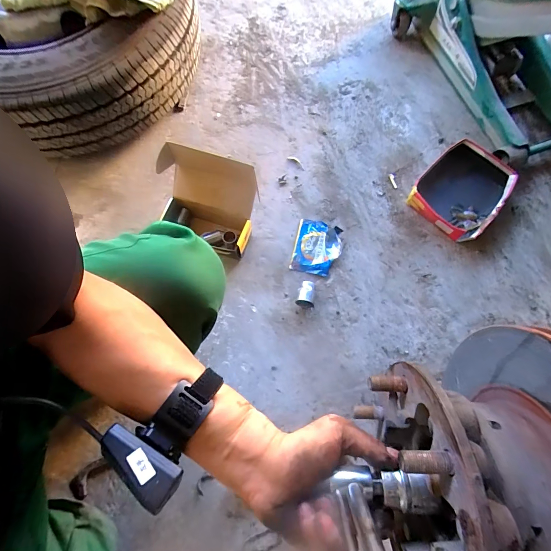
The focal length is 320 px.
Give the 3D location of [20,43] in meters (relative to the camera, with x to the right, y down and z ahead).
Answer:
(-0.486, -0.443, 0.611)

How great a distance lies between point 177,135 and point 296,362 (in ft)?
1.95

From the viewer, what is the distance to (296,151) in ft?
2.57

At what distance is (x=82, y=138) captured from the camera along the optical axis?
2.200ft

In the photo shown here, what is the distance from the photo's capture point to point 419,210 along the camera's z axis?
714mm

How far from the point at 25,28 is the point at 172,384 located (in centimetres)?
76.3

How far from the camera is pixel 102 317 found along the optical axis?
10.51 inches

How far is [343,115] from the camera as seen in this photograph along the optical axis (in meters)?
0.81

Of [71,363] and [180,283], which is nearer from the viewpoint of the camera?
[71,363]

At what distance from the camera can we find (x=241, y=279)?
67.6 cm

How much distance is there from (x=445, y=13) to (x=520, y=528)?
1045 mm

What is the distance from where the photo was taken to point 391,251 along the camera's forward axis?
27.64 inches

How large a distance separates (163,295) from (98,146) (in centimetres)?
57.3

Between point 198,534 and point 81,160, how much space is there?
796mm

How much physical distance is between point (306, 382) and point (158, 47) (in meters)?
0.73

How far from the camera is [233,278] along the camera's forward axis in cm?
67.6

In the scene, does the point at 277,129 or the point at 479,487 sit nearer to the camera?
the point at 479,487

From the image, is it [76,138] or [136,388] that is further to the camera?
[76,138]

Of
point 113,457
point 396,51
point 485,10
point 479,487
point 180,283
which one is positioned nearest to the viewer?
point 479,487

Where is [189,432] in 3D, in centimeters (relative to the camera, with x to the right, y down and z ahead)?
(-6.9, 12.6, 25.8)

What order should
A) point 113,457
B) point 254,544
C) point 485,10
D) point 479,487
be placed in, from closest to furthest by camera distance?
point 479,487 < point 113,457 < point 254,544 < point 485,10

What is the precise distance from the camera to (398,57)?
0.88 m

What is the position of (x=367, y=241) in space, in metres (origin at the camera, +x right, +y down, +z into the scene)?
(0.202, -0.075, 0.703)
